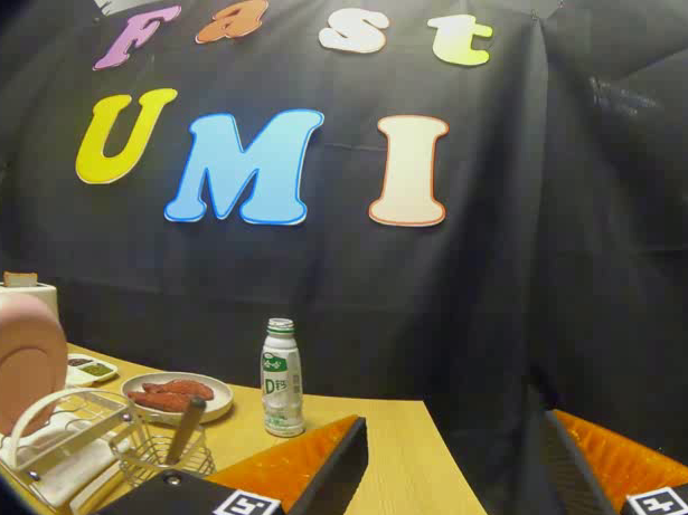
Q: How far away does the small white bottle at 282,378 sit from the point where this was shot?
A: 18.5 inches.
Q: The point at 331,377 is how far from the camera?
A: 27.9 inches.
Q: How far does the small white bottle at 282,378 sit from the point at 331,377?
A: 10.2 inches.
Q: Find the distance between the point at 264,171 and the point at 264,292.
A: 12.0 inches.
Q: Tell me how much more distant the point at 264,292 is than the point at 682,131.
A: 15.0 inches.
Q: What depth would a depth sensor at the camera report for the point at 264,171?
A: 31.7 inches.
